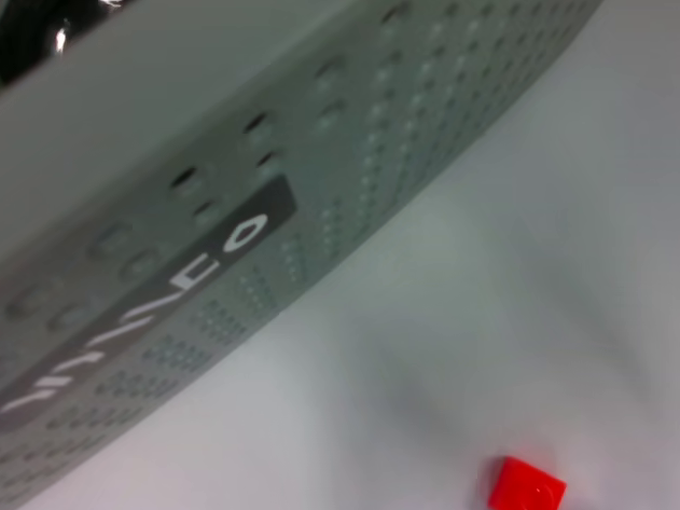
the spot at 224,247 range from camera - 3.9 in
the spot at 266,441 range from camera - 7.5 in
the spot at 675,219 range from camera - 8.1 in
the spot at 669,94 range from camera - 8.4 in
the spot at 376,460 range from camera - 7.5 in
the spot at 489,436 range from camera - 7.6 in
